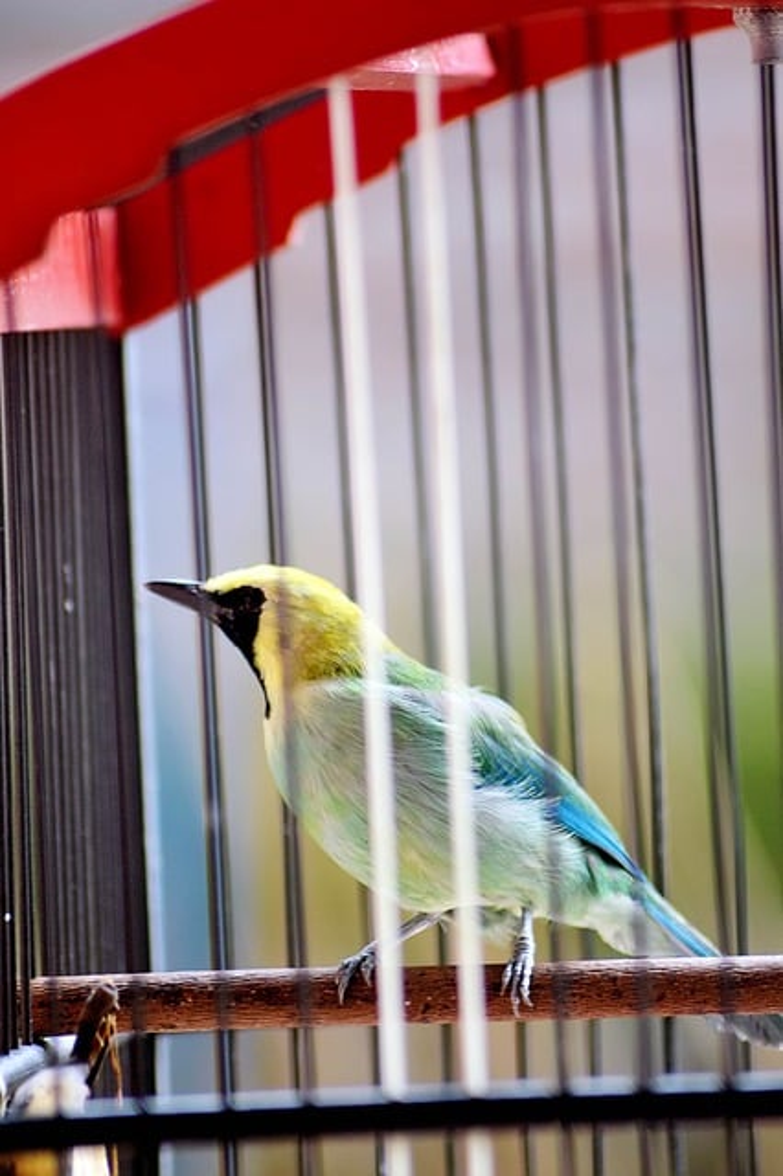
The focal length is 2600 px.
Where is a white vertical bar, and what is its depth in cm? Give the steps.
Location: (453, 603)
Opposite edges: (423, 74), (482, 1169)
Size in pixels = √((482 - 423)² + (1169 - 74)²) = 1097 px
True size ≈ 23.4 cm
Depth = focal length × true size / size in pixels = 2600 × 23.4 / 1097 = 55.5 cm
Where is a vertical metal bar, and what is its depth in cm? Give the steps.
Location: (714, 548)
Opposite edges: (684, 41), (728, 945)
Size in pixels = √((728 - 684)² + (945 - 41)²) = 905 px
True size ≈ 18.8 cm
Depth = focal length × true size / size in pixels = 2600 × 18.8 / 905 = 54.0 cm
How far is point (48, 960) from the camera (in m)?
0.59
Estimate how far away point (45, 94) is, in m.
0.47
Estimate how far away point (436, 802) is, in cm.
62.0
